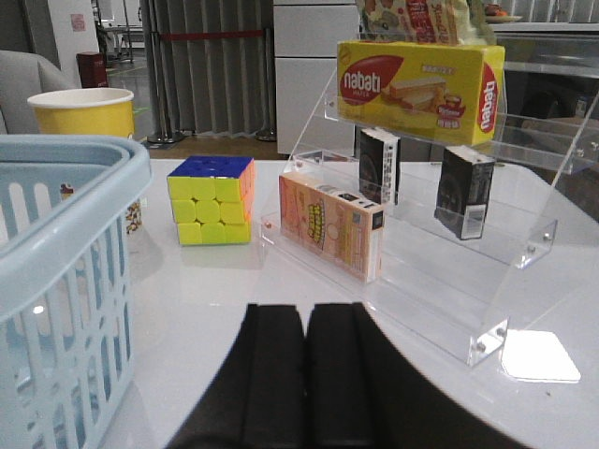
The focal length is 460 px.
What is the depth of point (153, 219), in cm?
66.0
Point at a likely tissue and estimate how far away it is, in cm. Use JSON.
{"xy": [379, 166], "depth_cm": 48.7}
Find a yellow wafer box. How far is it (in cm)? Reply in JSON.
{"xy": [421, 79], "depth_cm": 47.7}
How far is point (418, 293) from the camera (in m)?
0.48
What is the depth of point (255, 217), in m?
0.66
